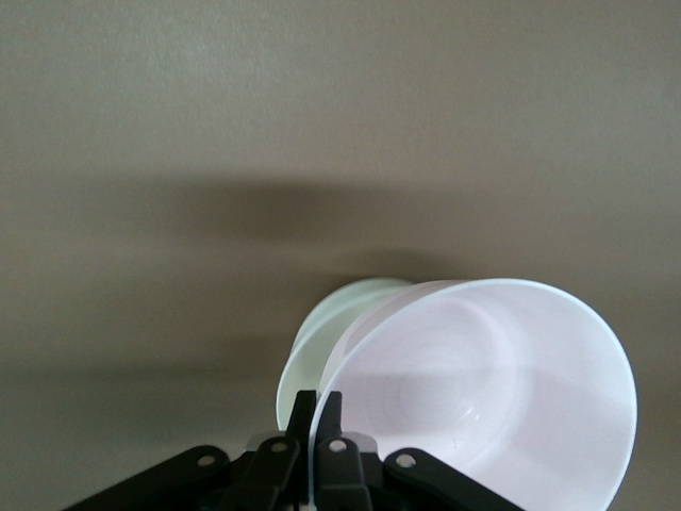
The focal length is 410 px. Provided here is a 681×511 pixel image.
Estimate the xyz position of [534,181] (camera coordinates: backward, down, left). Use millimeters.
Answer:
(-240, -46, -112)

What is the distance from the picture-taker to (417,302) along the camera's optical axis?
0.151 m

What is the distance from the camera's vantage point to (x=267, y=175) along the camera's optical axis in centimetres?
20.9

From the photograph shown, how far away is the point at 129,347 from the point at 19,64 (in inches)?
5.53

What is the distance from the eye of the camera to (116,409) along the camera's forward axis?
0.759ft

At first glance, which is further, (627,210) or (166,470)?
(627,210)

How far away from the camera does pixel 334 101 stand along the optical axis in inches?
8.04

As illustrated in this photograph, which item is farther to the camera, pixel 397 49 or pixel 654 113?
pixel 654 113

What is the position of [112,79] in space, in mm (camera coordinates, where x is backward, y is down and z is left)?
(-182, -81, 103)

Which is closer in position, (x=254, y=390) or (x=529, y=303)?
(x=529, y=303)

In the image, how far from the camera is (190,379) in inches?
9.25

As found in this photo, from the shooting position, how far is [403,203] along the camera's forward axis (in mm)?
228

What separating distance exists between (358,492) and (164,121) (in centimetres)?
17.7

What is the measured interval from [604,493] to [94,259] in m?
0.250

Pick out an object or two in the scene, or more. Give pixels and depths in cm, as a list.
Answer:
- pink bowl [500,394]: 20.0 cm

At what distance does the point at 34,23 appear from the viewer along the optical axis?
0.171 meters

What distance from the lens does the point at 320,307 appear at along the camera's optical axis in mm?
233

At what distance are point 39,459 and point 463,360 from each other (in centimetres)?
24.1
